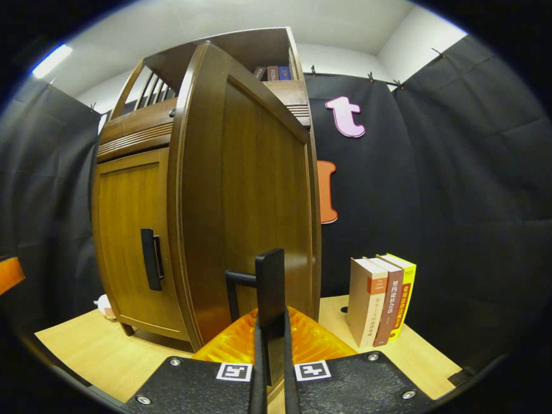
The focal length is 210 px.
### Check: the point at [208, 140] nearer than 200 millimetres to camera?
Yes.

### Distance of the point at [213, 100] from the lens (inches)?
Roughly 5.3 inches.

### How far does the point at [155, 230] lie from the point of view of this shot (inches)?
Roughly 14.1 inches.

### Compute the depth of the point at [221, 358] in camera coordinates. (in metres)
Roughly 0.067 metres.

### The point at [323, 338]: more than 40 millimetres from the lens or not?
Yes.

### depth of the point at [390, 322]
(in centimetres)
Roughly 34.2 centimetres.

